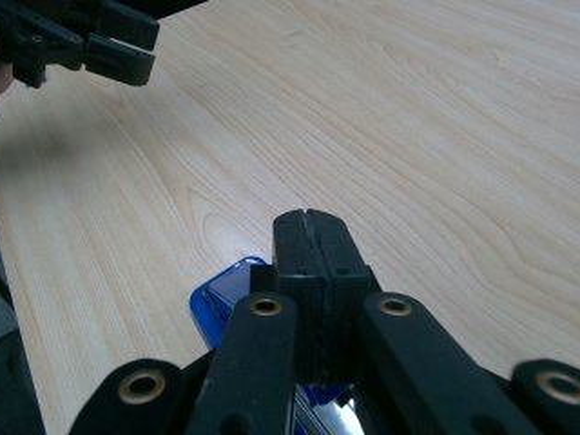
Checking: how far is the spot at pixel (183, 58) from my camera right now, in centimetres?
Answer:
39.8cm
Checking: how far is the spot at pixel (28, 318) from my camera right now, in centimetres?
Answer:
22.2cm
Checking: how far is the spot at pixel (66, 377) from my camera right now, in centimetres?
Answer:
19.8cm
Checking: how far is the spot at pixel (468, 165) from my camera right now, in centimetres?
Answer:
27.0cm
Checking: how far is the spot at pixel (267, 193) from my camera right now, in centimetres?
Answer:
27.0cm
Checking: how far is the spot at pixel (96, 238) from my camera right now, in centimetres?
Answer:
25.6cm
